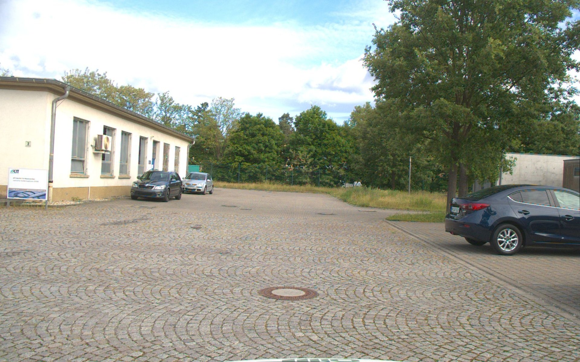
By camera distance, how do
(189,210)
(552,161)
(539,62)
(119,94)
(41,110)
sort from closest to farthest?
(539,62) < (41,110) < (189,210) < (552,161) < (119,94)

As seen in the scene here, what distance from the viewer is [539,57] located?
1565 centimetres

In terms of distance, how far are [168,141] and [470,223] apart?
26961 millimetres

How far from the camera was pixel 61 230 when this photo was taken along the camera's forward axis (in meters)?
11.7

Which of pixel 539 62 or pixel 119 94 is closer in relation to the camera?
pixel 539 62

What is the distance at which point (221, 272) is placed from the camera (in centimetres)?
745

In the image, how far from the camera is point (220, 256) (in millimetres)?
8949

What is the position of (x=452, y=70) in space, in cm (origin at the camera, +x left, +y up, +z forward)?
(-572, 373, 1772)

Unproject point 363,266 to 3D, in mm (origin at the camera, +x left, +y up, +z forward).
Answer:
(-1206, -1474, 8542)

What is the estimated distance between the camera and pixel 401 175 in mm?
54192

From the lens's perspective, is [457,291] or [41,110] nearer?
[457,291]

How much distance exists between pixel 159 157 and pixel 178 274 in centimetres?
2607

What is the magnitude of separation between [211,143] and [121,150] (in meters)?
42.9

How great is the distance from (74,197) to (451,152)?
15.2m

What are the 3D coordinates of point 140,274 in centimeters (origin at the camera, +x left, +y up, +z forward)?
(224, -135, 711)

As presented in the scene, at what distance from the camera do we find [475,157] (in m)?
18.2

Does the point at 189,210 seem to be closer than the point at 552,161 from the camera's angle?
Yes

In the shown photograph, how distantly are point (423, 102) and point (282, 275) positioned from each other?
11.7m

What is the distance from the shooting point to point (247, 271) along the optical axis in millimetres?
7680

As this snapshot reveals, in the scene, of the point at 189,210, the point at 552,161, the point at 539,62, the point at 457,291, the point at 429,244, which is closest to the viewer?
the point at 457,291

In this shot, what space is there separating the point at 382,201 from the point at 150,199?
12582 millimetres

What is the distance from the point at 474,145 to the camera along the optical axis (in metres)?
19.3

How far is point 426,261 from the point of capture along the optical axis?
30.1 feet
